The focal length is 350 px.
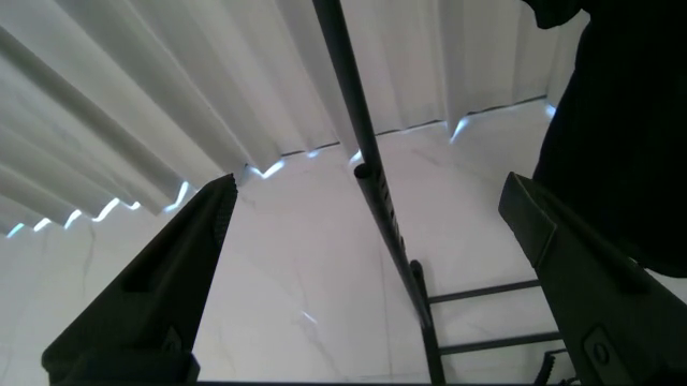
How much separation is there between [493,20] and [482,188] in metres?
0.53

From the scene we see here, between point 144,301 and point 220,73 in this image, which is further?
point 220,73

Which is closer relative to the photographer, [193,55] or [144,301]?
[144,301]

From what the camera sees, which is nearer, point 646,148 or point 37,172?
point 646,148

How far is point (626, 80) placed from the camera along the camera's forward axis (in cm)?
43.2

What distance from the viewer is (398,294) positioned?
1.08 metres

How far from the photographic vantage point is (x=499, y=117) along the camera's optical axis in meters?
1.34

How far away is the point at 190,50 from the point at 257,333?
3.021 ft

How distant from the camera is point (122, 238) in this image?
1534 millimetres

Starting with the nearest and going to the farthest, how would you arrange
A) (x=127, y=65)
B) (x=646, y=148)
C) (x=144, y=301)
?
(x=144, y=301), (x=646, y=148), (x=127, y=65)

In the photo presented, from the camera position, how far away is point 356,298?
1.11 m

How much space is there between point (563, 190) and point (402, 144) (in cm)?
79.5

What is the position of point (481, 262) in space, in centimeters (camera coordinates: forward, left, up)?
(107.4, -43.5, -20.7)

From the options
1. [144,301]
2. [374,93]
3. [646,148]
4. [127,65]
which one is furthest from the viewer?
[374,93]

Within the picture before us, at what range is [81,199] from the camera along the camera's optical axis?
1578mm

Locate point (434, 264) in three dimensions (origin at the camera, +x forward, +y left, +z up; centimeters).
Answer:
(111.2, -29.7, -22.1)

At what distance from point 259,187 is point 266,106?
36.7 cm

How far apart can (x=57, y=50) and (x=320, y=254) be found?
1.01 m

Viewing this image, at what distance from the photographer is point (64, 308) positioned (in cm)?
141.6

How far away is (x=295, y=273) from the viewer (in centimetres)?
122.2

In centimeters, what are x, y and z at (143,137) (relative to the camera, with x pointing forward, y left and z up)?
(128.9, 74.2, 21.7)

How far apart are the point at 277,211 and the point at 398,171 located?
504 millimetres

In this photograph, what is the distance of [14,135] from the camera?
4.105ft
